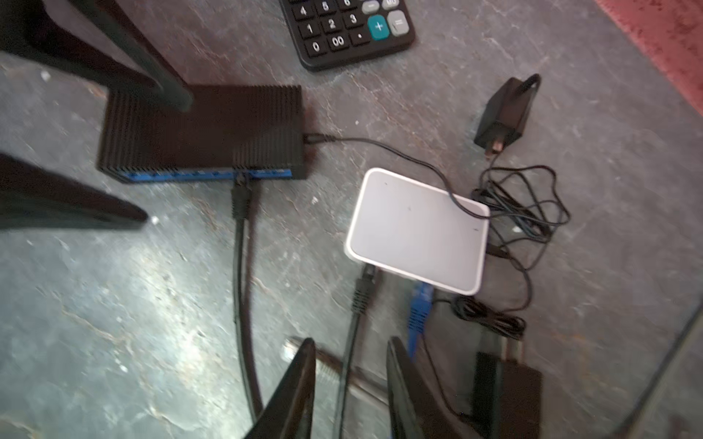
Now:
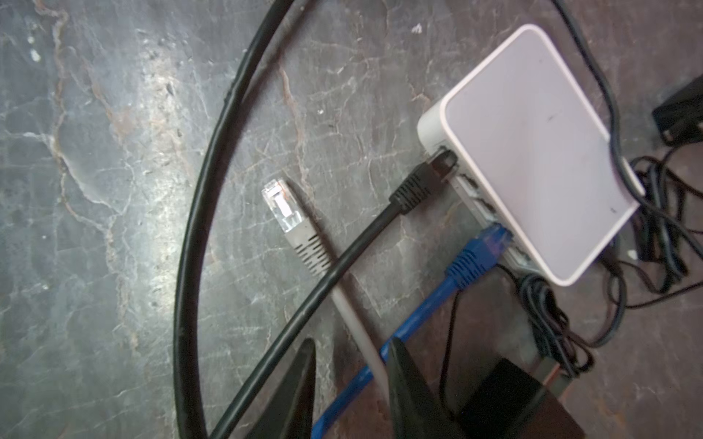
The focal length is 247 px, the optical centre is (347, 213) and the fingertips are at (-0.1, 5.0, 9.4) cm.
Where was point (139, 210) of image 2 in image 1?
[217, 416]
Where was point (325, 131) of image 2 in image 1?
[296, 293]
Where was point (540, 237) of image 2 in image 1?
[443, 275]
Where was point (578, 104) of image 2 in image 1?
[419, 188]
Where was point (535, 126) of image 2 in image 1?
[404, 219]
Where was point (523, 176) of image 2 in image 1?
[413, 250]
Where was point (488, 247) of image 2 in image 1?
[421, 298]
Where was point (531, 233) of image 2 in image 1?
[436, 277]
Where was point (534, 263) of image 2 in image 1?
[449, 291]
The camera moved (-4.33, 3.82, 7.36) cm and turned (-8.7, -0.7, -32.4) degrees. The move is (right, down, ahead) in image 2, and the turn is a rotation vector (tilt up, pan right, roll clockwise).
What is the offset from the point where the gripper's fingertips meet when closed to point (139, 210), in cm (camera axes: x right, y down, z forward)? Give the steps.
In image 1: (217, 416)
Lens distortion: small, but non-square pixels can throw off triangulation
Depth by eye ≈ 10.7 cm
Right of the camera = (x − centre x) × depth ÷ focal length = (139 − 347) × 10.7 ÷ 247 = -9.0 cm
Down from the camera = (y − centre y) × depth ÷ focal length = (210 − 213) × 10.7 ÷ 247 = -0.1 cm
Offset = (right, down, depth) − fingertips = (-9.0, -0.1, 10.7) − (-0.1, 5.0, 9.4) = (-8.9, -5.1, 1.3) cm
Between the fingers? no
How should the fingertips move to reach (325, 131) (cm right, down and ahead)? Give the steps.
In image 1: (296, 293)
Lens distortion: small, but non-square pixels can throw off triangulation
Depth by eye ≈ 12.0 cm
Right of the camera ≈ -1.1 cm
Down from the camera ≈ -3.7 cm
Offset = (right, down, depth) − fingertips = (-1.1, -3.7, 12.0) − (-0.1, 5.0, 9.4) = (-1.0, -8.7, 2.6) cm
Between the fingers? no
